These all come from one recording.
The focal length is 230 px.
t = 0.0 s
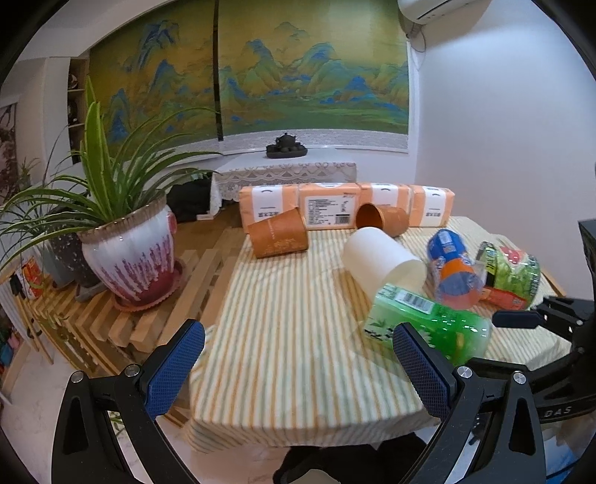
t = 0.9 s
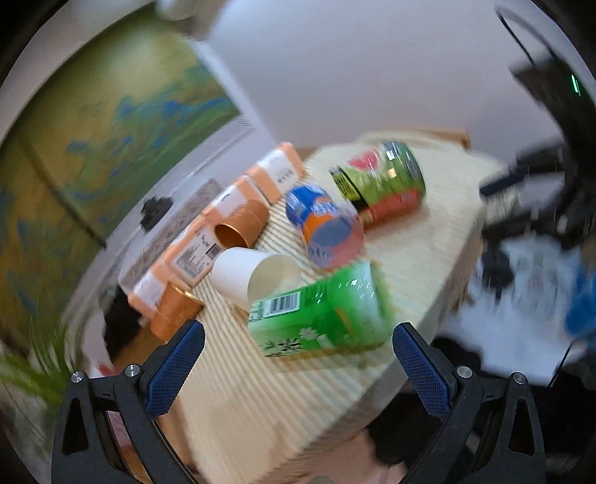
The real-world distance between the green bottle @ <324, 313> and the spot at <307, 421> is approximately 10.4 cm.
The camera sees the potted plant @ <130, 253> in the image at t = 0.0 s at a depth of 22.9 cm.
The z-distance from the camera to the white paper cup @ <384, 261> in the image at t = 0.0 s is 23.1 cm.
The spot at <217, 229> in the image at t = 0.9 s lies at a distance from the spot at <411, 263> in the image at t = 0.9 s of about 30.5 cm.
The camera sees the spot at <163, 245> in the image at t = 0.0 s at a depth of 27.5 cm.
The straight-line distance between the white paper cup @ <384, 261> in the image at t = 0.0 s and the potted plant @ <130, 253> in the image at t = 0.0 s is 29.9 cm.
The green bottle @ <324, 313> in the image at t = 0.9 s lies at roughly 16.3 cm from the camera.
